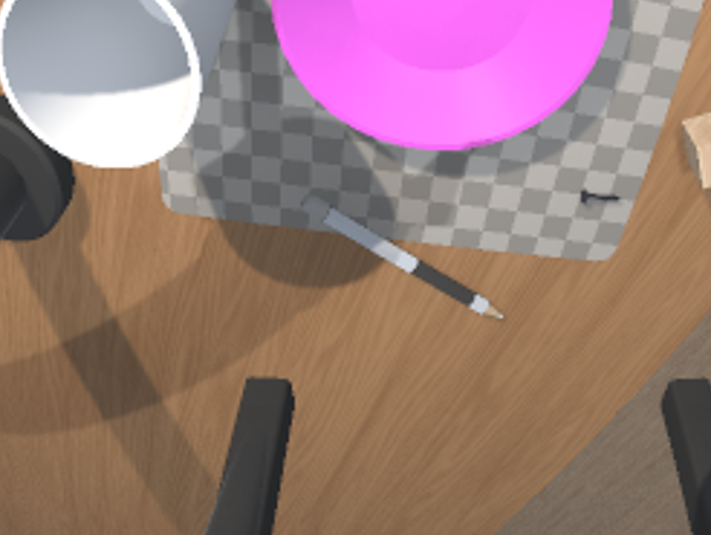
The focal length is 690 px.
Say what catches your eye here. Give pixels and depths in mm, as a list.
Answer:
- cup (119,41): 272 mm
- pencil (394,255): 369 mm

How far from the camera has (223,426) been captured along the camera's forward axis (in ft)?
1.68

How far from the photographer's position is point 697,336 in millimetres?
1433

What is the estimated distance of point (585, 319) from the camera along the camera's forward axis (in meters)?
0.40

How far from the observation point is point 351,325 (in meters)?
0.42

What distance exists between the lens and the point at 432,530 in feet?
1.98

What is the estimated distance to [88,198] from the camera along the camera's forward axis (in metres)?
0.38

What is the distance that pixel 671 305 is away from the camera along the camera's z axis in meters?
0.39
